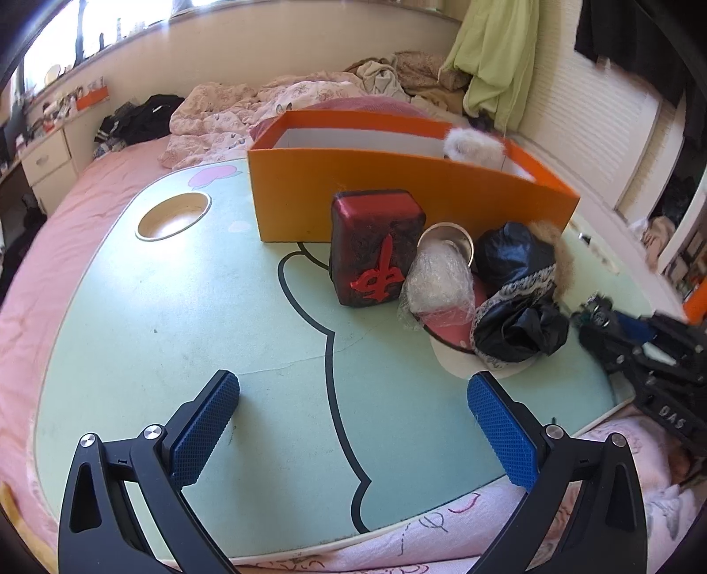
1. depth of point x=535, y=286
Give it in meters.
Approximately 0.118 meters.
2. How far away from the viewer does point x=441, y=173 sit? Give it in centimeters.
Its depth is about 13.6 centimeters.
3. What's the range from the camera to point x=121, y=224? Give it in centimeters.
Close to 19.2 centimeters.
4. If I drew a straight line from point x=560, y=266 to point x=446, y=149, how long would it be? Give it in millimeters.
They're about 143 millimeters apart.
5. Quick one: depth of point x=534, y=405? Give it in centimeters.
It's about 11.4 centimeters away.
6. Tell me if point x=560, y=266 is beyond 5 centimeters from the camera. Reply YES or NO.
YES
